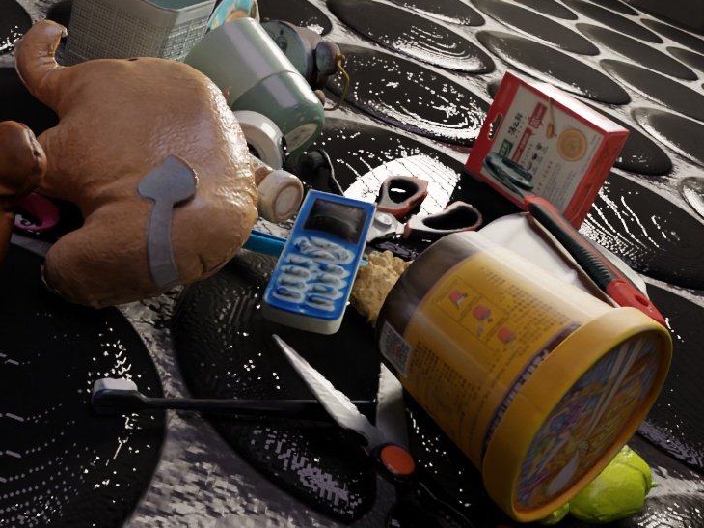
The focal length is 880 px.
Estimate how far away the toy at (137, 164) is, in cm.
55.3
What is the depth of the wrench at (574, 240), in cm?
70.1
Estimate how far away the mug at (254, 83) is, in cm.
75.0
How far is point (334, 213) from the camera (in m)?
0.707
